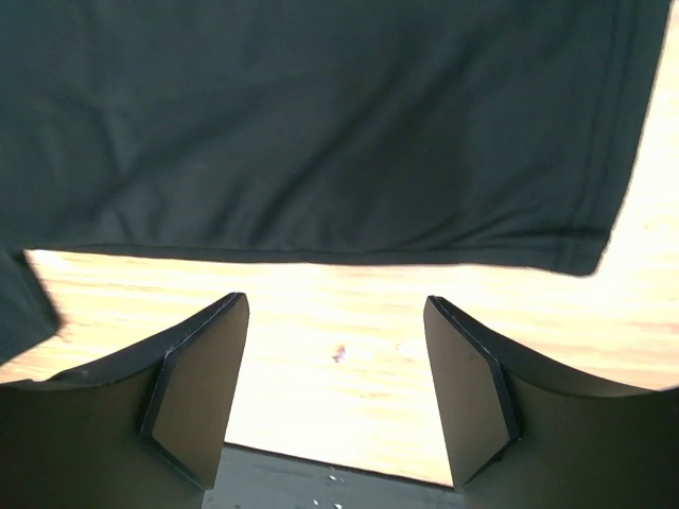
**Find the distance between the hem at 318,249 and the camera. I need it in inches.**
~8.9 in

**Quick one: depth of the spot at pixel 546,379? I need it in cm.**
~7.4 cm

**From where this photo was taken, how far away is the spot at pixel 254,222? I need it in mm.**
~232 mm

